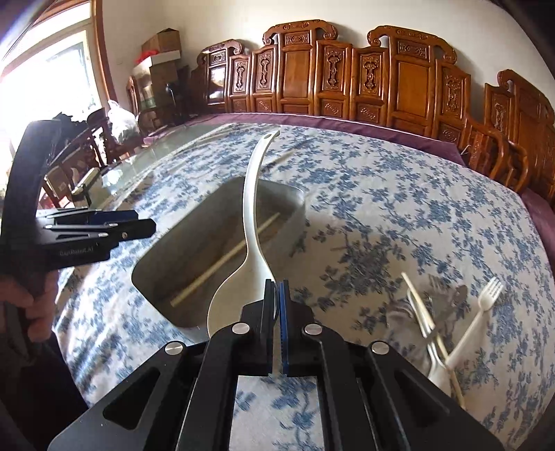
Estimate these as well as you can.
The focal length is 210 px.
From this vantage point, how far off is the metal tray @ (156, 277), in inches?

8.8 inches

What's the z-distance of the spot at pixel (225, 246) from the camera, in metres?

0.278 metres

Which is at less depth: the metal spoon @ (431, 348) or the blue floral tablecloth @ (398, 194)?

the metal spoon

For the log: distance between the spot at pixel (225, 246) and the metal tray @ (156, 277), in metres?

0.101 metres

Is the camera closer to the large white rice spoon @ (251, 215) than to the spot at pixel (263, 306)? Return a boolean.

false

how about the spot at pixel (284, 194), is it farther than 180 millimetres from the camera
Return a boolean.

true

